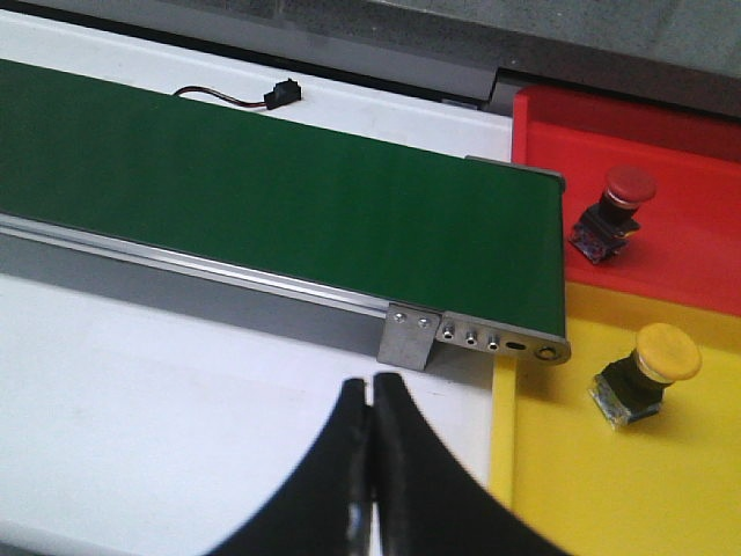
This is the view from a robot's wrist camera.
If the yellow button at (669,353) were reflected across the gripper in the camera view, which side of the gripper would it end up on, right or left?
Left

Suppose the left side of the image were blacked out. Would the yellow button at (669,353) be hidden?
No

